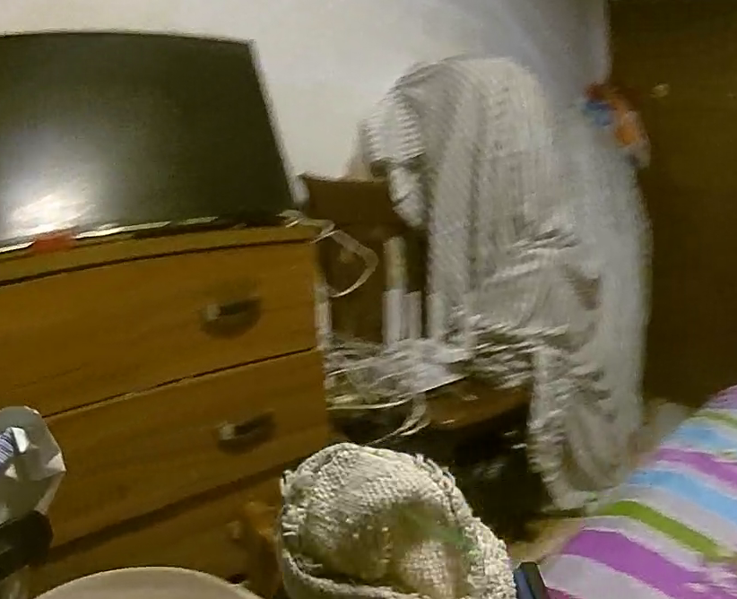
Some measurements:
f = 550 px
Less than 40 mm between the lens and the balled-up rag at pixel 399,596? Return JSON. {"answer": false}
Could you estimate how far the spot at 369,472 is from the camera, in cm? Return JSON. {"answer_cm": 9.7}
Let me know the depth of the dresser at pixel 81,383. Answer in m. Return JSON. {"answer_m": 0.677}
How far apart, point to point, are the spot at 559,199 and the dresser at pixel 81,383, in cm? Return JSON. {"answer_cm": 127.3}
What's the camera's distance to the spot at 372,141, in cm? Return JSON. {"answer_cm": 152.6}
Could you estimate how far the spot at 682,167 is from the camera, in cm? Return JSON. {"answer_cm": 230.6}
